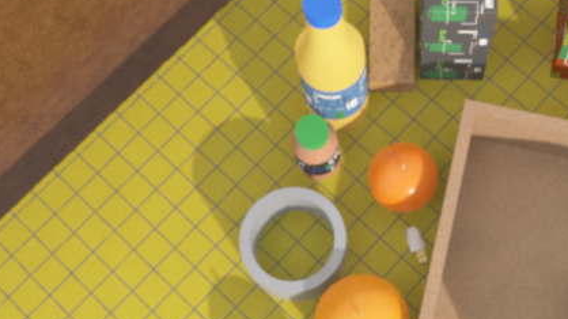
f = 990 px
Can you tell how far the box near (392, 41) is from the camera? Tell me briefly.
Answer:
964 mm from the camera.
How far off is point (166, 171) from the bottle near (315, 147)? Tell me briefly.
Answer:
Around 174 mm, point to point.
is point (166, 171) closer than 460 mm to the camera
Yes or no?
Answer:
no
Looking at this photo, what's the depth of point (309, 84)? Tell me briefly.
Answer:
Close to 863 mm.
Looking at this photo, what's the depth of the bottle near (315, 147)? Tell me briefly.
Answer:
878 mm.
